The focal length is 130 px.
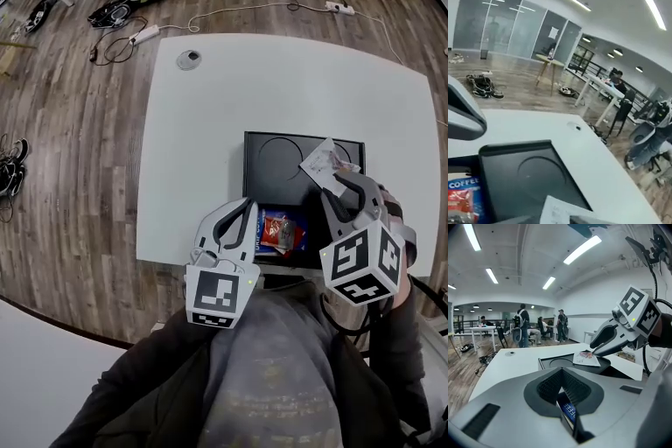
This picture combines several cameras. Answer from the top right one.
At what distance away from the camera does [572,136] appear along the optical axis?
0.446 meters

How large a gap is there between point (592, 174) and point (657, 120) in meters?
1.585

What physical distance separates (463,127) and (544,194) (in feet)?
0.451

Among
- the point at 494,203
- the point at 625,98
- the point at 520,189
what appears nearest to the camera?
the point at 494,203

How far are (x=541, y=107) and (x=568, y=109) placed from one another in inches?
24.08

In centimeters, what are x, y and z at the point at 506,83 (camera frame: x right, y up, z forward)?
(-111.1, 64.0, 264.6)

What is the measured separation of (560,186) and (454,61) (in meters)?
4.251

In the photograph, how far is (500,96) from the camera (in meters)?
2.054

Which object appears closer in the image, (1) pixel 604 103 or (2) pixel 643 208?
(2) pixel 643 208

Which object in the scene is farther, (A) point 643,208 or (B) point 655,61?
(B) point 655,61

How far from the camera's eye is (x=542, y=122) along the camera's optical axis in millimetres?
445

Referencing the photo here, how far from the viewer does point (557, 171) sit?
0.651 ft

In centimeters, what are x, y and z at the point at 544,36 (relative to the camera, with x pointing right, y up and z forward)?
(-56.8, 288.7, 478.3)

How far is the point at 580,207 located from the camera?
0.146 m

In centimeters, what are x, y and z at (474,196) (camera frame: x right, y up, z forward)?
(-13.4, -12.0, 14.0)

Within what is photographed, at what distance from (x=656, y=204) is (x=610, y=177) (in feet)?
6.534

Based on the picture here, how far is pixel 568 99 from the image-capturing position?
121.40 inches

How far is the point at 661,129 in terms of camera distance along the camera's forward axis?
4.391ft

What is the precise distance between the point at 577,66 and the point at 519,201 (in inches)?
229.80

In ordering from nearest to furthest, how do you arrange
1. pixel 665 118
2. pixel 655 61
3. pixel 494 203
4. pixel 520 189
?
pixel 494 203, pixel 520 189, pixel 665 118, pixel 655 61

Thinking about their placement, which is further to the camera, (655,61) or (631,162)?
(655,61)

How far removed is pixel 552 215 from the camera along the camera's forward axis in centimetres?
12.4

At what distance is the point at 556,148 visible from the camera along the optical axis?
36.0cm
